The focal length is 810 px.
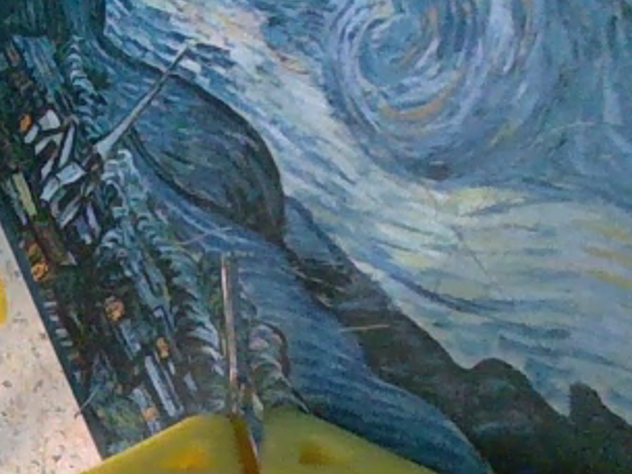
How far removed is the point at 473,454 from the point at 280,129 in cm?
4.3

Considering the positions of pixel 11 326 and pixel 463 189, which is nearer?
pixel 463 189

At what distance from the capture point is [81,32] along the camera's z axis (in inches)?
4.70

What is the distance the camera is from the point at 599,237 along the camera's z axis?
81 millimetres

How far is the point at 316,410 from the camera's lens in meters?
0.095

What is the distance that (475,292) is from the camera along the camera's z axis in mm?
86

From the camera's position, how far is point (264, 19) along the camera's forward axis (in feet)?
0.334

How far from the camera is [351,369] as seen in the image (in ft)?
0.304

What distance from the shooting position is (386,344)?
0.296ft

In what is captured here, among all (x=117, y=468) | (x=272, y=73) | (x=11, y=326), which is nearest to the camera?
(x=117, y=468)

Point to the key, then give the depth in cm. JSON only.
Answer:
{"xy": [233, 323], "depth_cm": 10.2}

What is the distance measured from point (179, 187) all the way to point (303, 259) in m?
0.022

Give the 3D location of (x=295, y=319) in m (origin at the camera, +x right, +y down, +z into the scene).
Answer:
(-0.003, 0.010, 0.097)

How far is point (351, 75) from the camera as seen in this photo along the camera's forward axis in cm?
9.5

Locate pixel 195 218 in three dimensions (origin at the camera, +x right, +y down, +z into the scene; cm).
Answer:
(-1.6, -0.3, 10.6)

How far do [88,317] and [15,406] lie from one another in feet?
0.439

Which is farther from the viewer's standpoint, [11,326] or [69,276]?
[11,326]
